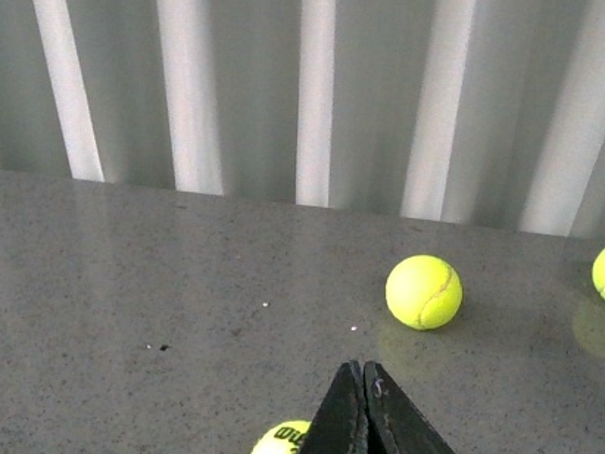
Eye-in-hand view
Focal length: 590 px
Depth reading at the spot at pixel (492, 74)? 62.4 cm.
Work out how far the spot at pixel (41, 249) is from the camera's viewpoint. 62.5 cm.
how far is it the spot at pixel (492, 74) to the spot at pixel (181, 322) 40.5 cm.
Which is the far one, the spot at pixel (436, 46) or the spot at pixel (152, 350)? The spot at pixel (436, 46).
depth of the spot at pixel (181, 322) 52.9 cm.
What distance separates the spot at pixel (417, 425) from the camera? 8.1 cm.
